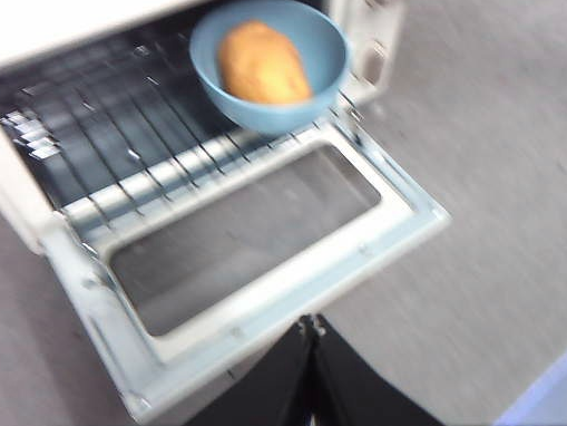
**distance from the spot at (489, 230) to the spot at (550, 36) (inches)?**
12.6 inches

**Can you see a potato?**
yes

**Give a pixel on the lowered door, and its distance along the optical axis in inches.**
(280, 286), 15.3 inches

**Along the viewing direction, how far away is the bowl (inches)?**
15.2 inches

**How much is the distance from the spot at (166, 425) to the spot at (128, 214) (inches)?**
6.8 inches

